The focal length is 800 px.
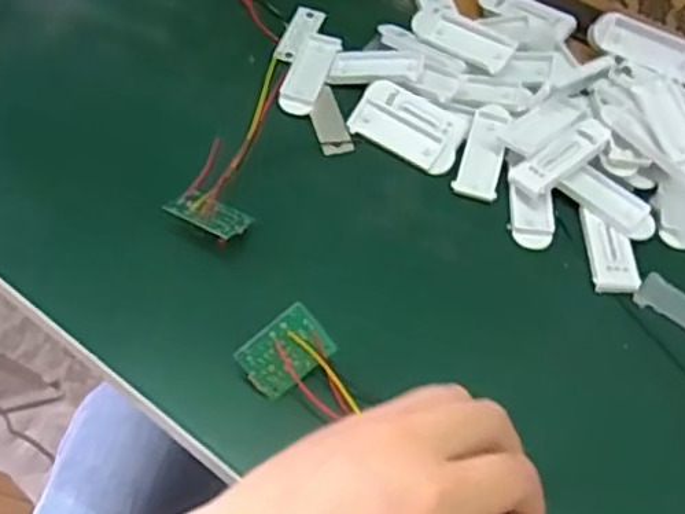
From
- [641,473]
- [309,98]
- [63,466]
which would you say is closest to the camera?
[641,473]

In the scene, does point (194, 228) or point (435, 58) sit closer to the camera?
point (194, 228)

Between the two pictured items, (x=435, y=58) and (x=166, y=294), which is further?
(x=435, y=58)

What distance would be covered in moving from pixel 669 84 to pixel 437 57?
121 mm

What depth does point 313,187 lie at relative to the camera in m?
0.398

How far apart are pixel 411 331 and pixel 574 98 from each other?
0.532 ft

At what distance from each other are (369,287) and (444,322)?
3.8 centimetres

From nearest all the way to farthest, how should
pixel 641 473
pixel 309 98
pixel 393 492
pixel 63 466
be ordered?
pixel 393 492 < pixel 641 473 < pixel 309 98 < pixel 63 466

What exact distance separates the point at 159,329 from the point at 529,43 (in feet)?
0.827

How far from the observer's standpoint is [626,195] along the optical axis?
0.393m

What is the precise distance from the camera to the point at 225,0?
0.475 meters

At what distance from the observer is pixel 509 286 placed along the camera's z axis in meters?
0.375

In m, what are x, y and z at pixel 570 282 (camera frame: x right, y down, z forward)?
(0.108, 0.012, 0.375)

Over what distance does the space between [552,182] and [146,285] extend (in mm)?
201

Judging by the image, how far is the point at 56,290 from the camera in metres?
0.363

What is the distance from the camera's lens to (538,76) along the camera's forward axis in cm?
43.1

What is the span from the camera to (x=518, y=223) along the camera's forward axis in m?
0.392

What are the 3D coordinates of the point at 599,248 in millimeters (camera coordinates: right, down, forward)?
(123, -4, 379)

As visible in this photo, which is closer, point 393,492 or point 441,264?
point 393,492

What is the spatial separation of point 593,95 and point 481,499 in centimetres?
24.5

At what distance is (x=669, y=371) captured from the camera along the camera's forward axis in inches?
13.79

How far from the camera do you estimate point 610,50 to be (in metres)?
0.434

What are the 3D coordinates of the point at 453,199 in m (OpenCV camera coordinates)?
(0.056, -0.029, 0.400)
